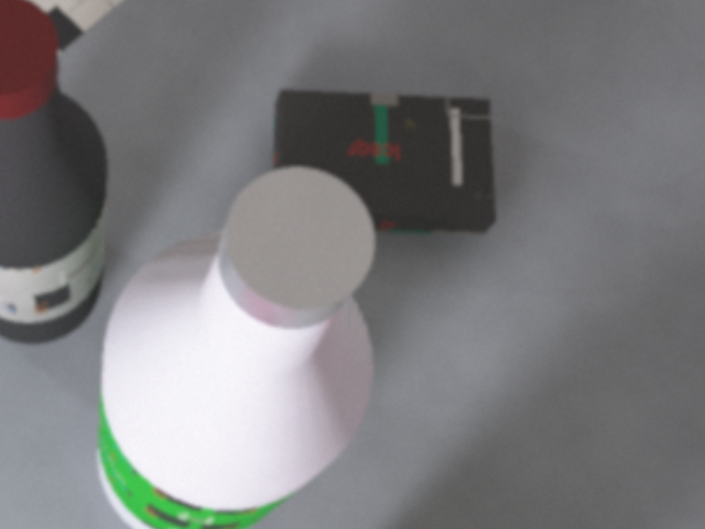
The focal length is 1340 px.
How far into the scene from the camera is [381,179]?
583 mm

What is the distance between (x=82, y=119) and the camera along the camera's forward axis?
42.3cm

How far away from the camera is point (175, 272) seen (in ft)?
1.170

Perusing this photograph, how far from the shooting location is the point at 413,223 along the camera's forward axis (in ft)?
1.933

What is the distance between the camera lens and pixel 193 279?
341mm

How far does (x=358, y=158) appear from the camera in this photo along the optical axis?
0.584m

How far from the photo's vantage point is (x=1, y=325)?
0.534 meters
